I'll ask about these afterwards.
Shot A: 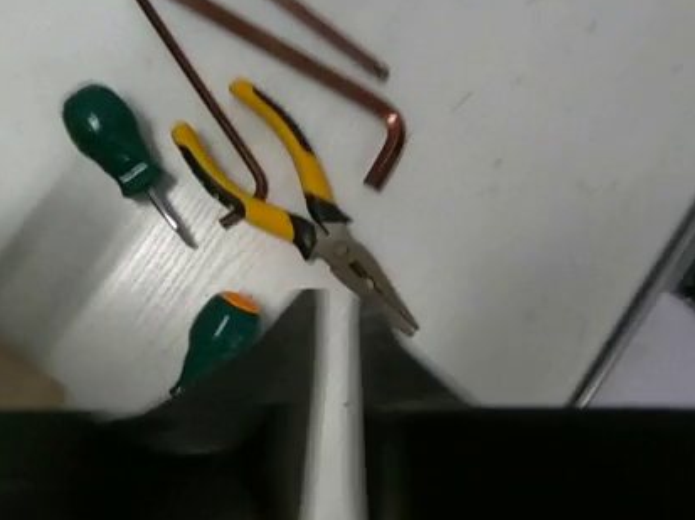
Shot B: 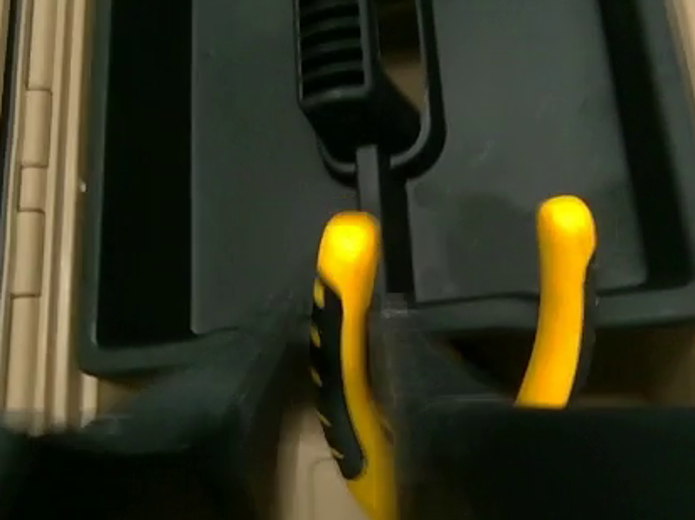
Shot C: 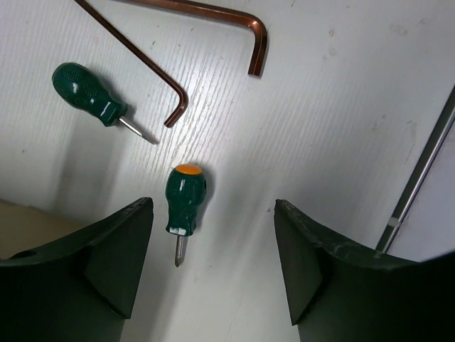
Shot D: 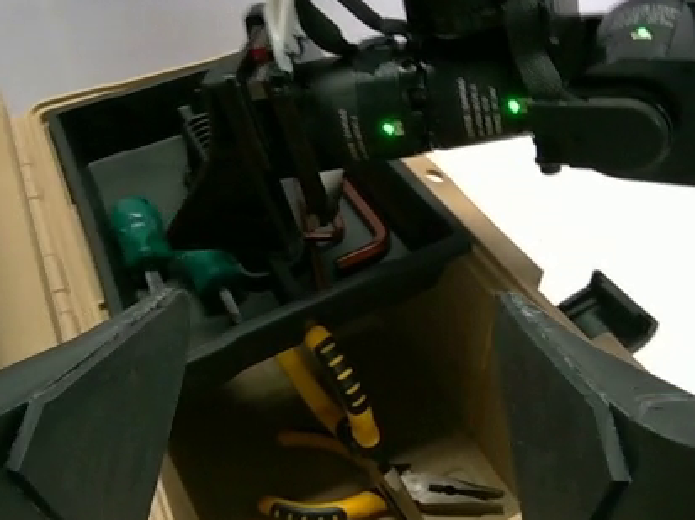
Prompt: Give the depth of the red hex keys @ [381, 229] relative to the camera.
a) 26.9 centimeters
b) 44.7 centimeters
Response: b

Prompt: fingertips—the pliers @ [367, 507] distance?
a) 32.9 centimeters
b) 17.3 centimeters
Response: a

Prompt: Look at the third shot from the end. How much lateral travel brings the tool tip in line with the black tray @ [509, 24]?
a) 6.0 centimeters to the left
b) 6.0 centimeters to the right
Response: b

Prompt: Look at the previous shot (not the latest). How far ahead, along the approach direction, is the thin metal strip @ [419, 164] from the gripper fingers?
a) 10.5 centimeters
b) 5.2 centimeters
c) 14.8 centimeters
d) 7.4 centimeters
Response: d

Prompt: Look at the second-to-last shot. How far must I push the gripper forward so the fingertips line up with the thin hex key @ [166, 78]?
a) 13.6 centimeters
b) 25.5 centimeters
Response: a

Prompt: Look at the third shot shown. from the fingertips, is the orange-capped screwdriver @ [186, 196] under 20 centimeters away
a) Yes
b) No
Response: a

